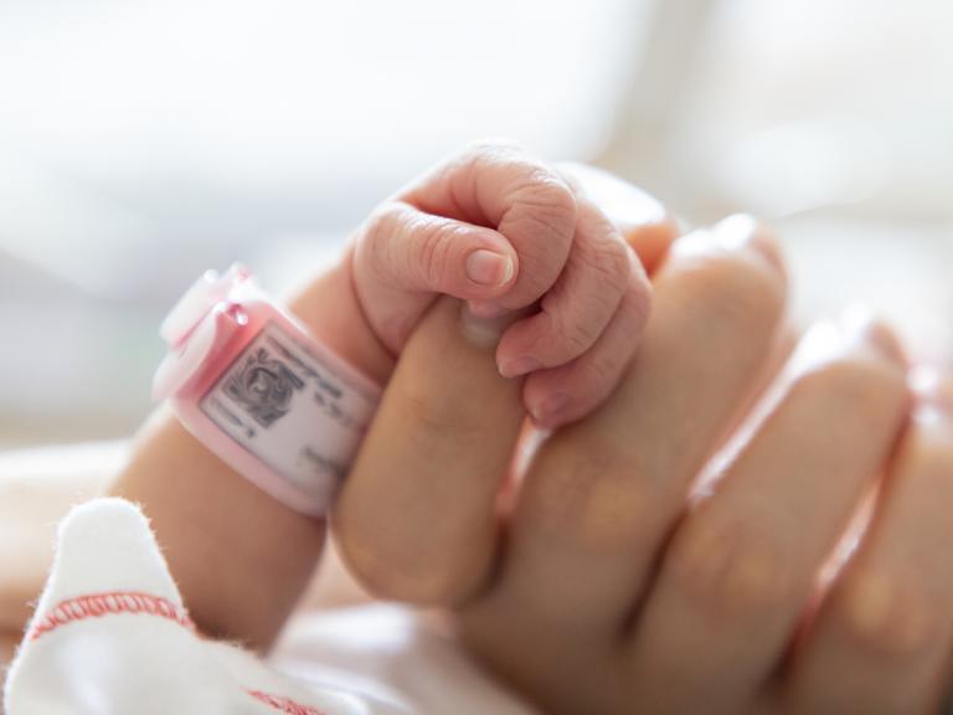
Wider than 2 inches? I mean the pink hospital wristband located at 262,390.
no
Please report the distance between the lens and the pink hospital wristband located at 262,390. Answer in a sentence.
In this image, the depth of the pink hospital wristband located at 262,390 is roughly 22.1 centimeters.
